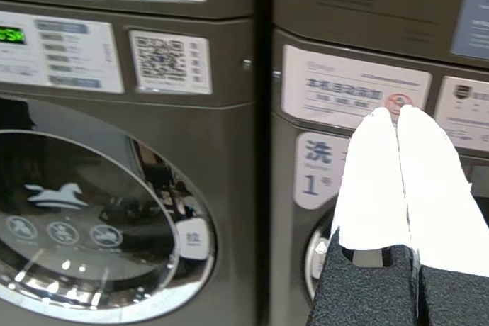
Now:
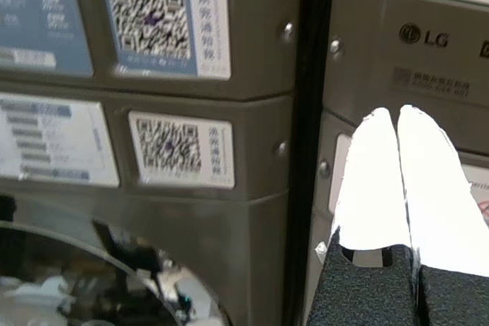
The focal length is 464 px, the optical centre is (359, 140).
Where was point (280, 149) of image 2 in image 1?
[245, 63]
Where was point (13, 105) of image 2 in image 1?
[45, 25]
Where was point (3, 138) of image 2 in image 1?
[37, 52]
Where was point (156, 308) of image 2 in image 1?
[152, 210]
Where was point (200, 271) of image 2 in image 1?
[187, 171]
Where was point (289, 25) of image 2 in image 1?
out of view
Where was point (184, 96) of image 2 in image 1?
[171, 16]
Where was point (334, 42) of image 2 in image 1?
out of view
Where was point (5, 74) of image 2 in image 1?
out of view
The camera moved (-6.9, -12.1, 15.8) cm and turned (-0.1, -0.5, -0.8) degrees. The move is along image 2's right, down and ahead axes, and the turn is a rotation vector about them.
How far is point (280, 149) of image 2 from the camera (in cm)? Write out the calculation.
In image 1: (245, 63)
Lens distortion: small
Without the rotation = (245, 63) rotated by (0.1, 0.5, 0.8) degrees = (250, 61)
Parallax in y = 61 - 149 = -88 px
Pixels from centre = 61 - 140 = -79 px
Depth = (focal length * move down - pixels from centre * move ahead) / parallax = (464 * (-12.1) - (-79) * 15.8) / (-88) = (-5614.4 - (-1248.2)) / (-88) = -4366.2 / (-88) = 49.6 cm
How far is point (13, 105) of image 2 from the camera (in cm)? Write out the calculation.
In image 1: (45, 25)
Lens distortion: too large to triangulate
Depth by eye ≈ 42.8 cm
